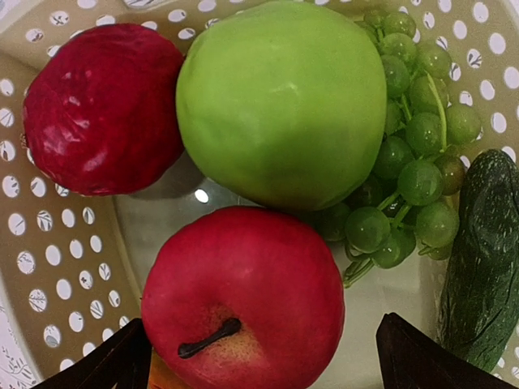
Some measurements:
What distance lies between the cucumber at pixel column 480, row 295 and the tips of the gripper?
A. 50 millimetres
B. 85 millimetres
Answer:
B
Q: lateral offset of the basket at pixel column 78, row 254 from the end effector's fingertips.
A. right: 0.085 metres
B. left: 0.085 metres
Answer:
B
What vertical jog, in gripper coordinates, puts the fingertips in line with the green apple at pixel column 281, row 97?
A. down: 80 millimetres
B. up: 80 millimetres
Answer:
B
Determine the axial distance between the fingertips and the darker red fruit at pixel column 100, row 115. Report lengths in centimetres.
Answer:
1.4 centimetres.
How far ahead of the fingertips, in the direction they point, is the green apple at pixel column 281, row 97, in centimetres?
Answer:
1.1 centimetres.
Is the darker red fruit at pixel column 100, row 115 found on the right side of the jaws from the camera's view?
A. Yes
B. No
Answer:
B
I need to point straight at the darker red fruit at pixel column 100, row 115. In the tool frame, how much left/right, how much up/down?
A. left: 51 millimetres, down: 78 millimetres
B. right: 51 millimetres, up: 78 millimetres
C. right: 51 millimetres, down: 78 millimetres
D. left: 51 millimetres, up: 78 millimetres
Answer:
D
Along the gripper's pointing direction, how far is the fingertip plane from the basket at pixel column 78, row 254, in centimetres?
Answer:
2.2 centimetres.
